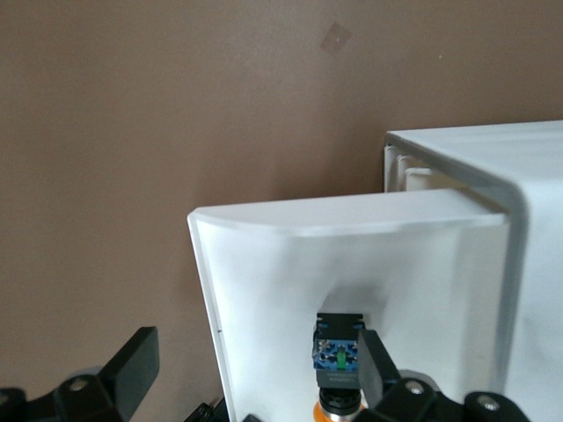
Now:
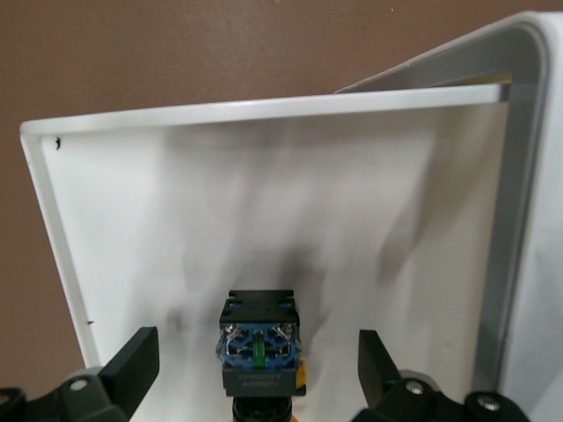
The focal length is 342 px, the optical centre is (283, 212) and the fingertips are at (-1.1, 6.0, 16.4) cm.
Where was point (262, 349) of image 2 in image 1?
[344, 356]
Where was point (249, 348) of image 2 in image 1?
[335, 355]
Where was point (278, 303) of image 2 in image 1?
[353, 325]
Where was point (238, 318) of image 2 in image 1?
[327, 335]
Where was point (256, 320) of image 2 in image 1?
[339, 337]
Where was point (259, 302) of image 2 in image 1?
[339, 324]
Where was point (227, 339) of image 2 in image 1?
[319, 349]
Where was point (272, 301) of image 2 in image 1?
[348, 323]
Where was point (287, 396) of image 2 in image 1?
[360, 388]
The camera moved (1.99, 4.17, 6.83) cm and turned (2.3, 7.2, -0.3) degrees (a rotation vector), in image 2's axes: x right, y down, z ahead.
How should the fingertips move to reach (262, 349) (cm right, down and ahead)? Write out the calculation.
Match in image 1: (344, 356)
Lens distortion: small
Corrected for the turn = (344, 356) rotated by (-2.3, -7.2, 0.3) degrees = (300, 370)
Parallax in x = 300 - 262 = 38 px
Pixels from centre = 300 - 283 = 17 px
Depth = (focal length * move right - pixels from centre * move ahead) / parallax = (342 * 1.99 - 17 * 6.83) / 38 = (680.58 - 116.11) / 38 = 564.47 / 38 = 14.9 cm
Right of the camera = (x - centre x) * depth / focal length = (262 - 283) * 14.9 / 342 = -0.9 cm
Down from the camera = (y - centre y) * depth / focal length = (349 - 212) * 14.9 / 342 = 6.0 cm
From the fingertips = (right, down, depth) - fingertips = (-0.9, 6.0, 14.9) - (-1.1, 6.0, 16.4) = (0.2, 0.0, -1.5) cm
Is that point where the fingertips would close? yes
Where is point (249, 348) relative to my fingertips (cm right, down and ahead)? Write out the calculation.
Match in image 1: (335, 355)
Lens distortion: small
Corrected for the turn = (335, 355) rotated by (-2.3, -7.2, 0.3) degrees = (291, 370)
Parallax in x = 291 - 249 = 42 px
Pixels from centre = 291 - 283 = 8 px
Depth = (focal length * move right - pixels from centre * move ahead) / parallax = (342 * 1.99 - 8 * 6.83) / 42 = (680.58 - 54.64) / 42 = 625.94 / 42 = 14.9 cm
Right of the camera = (x - centre x) * depth / focal length = (249 - 283) * 14.9 / 342 = -1.5 cm
Down from the camera = (y - centre y) * depth / focal length = (348 - 212) * 14.9 / 342 = 5.9 cm
From the fingertips = (right, down, depth) - fingertips = (-1.5, 5.9, 14.9) - (-1.1, 6.0, 16.4) = (-0.4, -0.1, -1.5) cm
Is that point where the fingertips would close? yes
